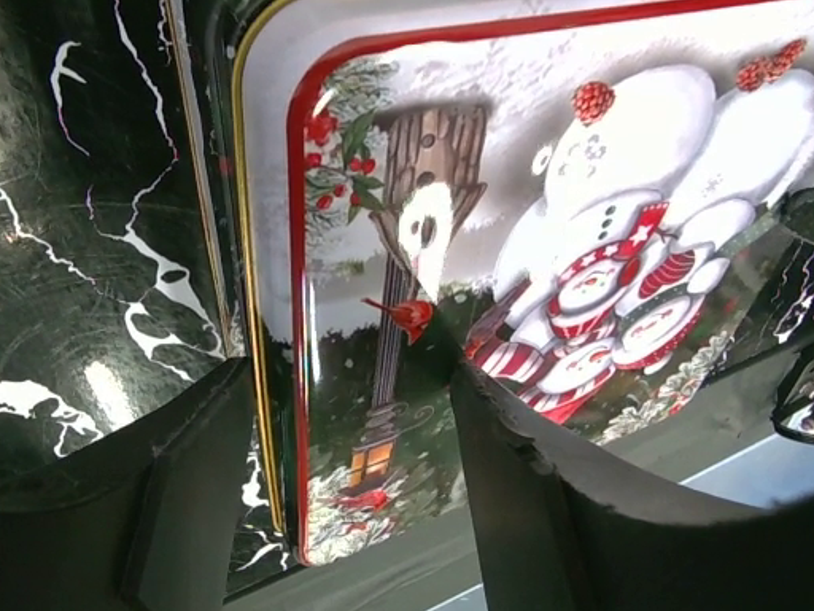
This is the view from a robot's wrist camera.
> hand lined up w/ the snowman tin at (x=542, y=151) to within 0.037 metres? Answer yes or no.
No
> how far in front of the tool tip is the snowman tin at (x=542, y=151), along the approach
~0.014 metres
